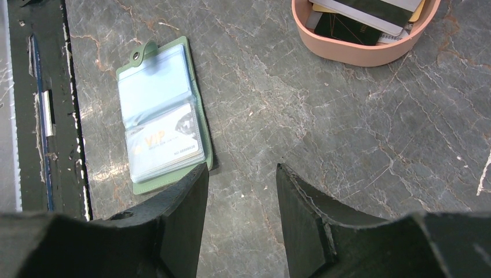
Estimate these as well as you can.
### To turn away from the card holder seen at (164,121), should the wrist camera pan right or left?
right

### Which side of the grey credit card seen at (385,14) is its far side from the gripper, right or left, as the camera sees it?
right

